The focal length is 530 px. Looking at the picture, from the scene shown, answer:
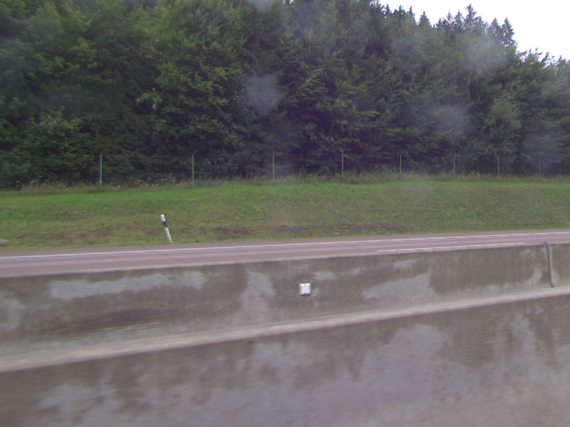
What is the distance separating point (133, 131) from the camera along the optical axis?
33169 mm

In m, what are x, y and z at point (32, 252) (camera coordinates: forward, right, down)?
(5.85, -2.58, 0.37)

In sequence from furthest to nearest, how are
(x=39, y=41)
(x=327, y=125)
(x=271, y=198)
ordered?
(x=327, y=125) → (x=39, y=41) → (x=271, y=198)

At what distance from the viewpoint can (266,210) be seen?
1094 inches

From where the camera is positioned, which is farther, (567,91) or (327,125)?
(567,91)

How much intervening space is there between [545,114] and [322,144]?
23.7 metres

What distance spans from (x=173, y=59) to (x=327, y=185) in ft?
39.3

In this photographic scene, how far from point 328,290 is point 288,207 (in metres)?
23.4

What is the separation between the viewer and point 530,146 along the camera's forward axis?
4750 centimetres

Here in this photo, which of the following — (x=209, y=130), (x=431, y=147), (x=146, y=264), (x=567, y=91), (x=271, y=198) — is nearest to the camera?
(x=146, y=264)

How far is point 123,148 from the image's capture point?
107ft

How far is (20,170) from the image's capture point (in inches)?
1184

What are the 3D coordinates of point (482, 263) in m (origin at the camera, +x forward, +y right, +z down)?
(5.85, 2.23, 0.54)

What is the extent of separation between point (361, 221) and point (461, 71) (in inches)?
924

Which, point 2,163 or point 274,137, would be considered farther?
point 274,137

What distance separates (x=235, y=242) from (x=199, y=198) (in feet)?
34.1

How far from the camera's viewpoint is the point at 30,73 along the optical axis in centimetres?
3161

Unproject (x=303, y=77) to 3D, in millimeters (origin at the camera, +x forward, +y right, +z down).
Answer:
(35563, 1270, -8780)

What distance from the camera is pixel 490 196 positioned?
118 feet

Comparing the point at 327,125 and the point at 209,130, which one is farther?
the point at 327,125

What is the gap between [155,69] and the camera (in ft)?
115

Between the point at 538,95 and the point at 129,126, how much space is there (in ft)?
111

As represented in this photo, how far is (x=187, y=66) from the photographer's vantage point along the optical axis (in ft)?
108
